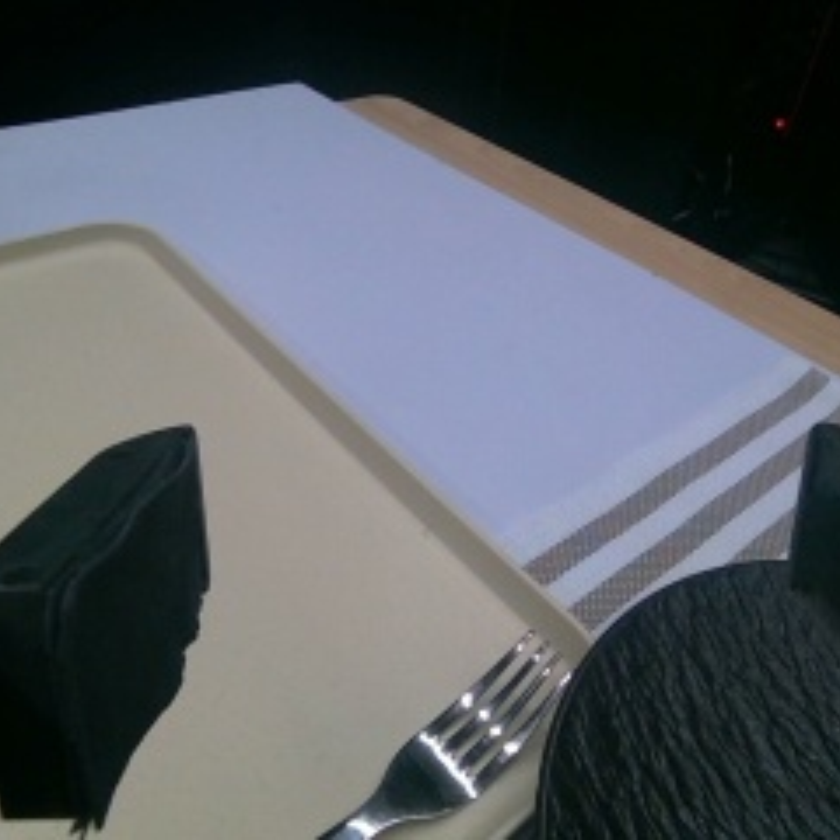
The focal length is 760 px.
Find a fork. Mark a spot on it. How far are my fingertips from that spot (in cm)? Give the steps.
Where the fingertips would meet: at (488, 478), depth ~ 11.2 cm
Fork: at (460, 754), depth ~ 22.0 cm
Ahead = object depth - fingertip depth = 22.0 - 11.2 = 10.8 cm
Right of the fingertips ~ 0.1 cm
Down from the fingertips ~ 8.8 cm
Straight-line distance = sqrt(ahead**2 + right**2 + down**2) = sqrt(10.8**2 + 0.1**2 + 8.8**2) = 13.9 cm
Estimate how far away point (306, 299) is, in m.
0.410
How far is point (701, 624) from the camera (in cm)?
24.1
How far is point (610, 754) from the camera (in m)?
0.206
